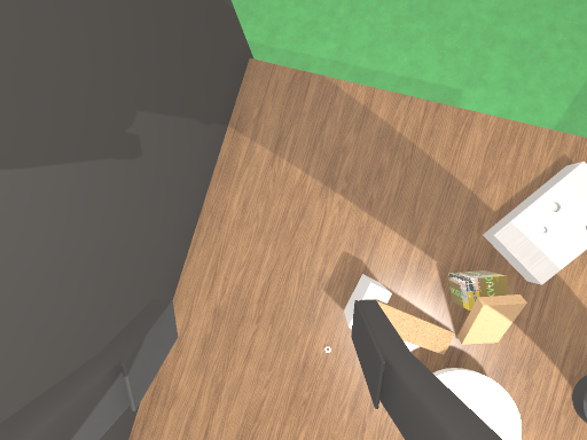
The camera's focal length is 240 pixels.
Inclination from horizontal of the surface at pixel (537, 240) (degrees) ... 0°
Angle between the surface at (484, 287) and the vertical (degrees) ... 90°
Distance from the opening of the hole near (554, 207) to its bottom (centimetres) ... 0.5 cm
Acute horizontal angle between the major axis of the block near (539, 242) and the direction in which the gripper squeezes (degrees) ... 41°
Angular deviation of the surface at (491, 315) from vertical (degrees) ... 50°
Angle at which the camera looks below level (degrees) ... 83°
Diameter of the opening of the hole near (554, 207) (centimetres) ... 1.6 cm
